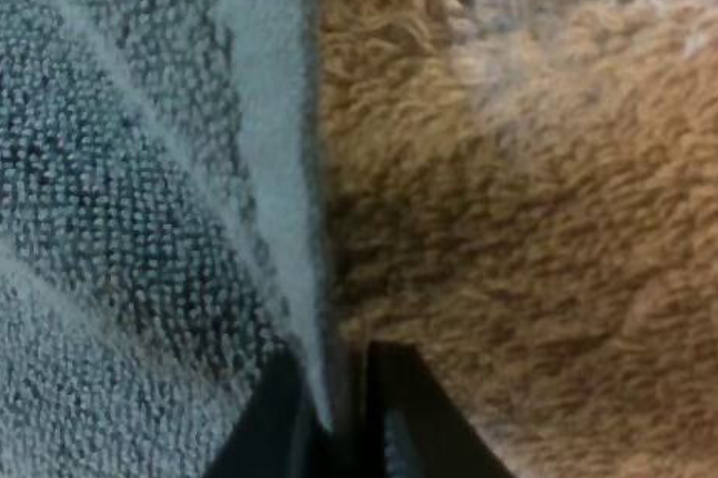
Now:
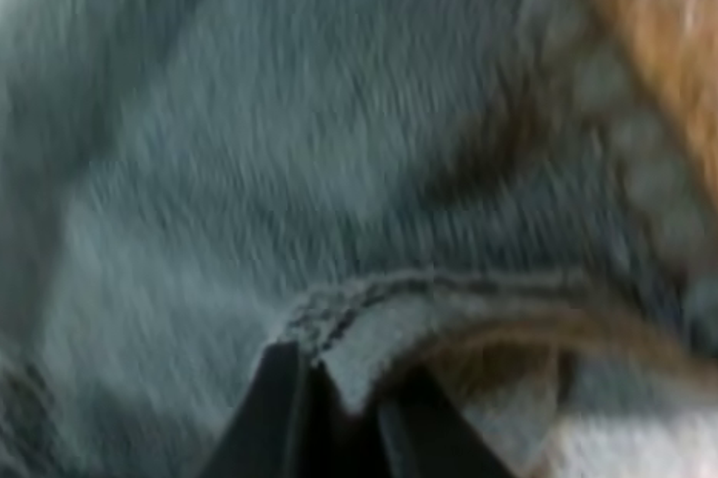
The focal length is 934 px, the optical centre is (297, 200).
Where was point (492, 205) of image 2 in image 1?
out of view
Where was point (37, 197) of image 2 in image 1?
out of view
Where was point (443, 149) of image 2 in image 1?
out of view
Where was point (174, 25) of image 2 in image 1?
out of view
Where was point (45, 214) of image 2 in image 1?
out of view
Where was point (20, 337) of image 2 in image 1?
out of view
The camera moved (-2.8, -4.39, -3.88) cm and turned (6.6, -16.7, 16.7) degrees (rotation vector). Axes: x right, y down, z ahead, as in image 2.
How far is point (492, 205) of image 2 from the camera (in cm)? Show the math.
Match in image 1: out of view, so can't triangulate
Estimated depth: about 13.1 cm
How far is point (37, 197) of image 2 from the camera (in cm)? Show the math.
Match in image 1: out of view, so can't triangulate
Estimated depth: about 19.2 cm
